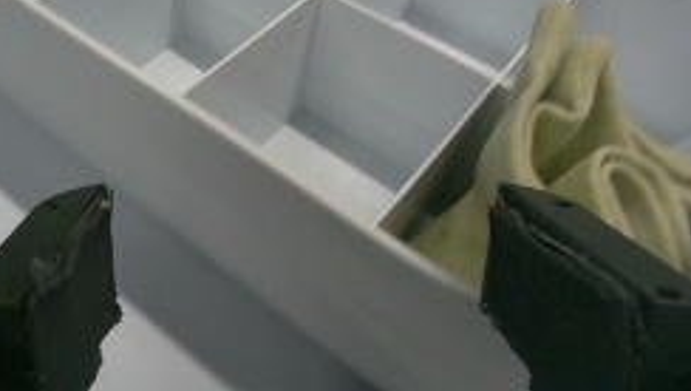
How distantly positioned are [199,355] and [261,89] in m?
0.09

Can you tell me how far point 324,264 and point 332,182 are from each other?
0.269 ft

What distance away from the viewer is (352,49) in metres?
0.20

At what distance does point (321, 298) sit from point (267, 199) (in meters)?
0.03

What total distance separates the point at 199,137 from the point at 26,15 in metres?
0.06

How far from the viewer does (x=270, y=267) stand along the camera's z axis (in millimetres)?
161

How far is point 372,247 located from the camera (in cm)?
11.9

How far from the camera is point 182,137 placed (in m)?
0.14

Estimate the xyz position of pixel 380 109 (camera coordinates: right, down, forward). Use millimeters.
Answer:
(11, -29, 211)

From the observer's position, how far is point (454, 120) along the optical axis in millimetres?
196

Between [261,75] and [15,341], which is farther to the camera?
[261,75]

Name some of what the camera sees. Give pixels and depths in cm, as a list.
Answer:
- pale yellow folded cloth [584,143]: 14.9 cm
- white divided box [244,205]: 14.2 cm

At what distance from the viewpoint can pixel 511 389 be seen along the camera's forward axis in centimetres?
13.5

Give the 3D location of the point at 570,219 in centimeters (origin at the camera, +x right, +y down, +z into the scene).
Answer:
(3.0, 0.3, 9.0)

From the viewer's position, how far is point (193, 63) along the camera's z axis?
24.1 centimetres

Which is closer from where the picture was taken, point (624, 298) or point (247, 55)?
point (624, 298)

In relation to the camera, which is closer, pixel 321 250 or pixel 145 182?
pixel 321 250

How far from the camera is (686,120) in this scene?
0.789ft
